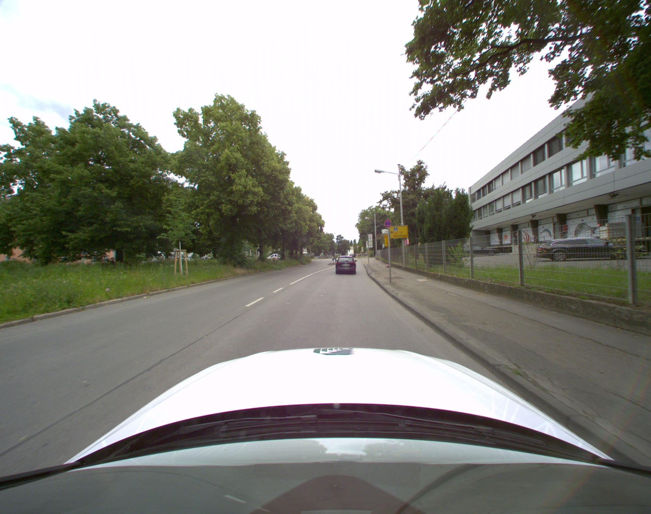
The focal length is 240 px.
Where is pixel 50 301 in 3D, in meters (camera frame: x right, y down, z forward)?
(-7.85, 1.27, 6.84)

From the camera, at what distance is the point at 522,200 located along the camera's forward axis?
2933 cm

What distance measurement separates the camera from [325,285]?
12878 mm

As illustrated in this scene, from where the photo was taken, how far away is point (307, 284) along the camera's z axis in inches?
521

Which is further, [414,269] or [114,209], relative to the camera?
[114,209]

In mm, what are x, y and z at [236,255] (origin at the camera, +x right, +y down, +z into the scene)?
(-8191, -42, 21403)

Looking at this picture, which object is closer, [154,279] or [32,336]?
[32,336]

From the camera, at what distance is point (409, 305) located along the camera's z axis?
279 inches

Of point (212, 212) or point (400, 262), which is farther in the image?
point (400, 262)

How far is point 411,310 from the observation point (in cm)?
668

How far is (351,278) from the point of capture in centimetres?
1694

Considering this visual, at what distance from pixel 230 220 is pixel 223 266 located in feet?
20.8

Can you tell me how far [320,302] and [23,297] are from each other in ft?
26.9

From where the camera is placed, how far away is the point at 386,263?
32.0 m

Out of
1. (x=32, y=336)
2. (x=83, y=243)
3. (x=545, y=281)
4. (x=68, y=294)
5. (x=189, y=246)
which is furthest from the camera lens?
(x=189, y=246)

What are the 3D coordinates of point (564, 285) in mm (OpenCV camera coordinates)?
(5455, 695, 5658)

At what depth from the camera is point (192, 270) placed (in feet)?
54.7

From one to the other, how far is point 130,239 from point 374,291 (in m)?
21.5

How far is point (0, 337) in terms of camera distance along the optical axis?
4772 mm

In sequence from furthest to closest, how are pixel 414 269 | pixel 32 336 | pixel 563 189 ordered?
pixel 563 189, pixel 414 269, pixel 32 336

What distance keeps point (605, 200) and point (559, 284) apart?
75.7 ft

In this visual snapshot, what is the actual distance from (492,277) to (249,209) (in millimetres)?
15758

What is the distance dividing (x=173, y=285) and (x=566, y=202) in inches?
1212
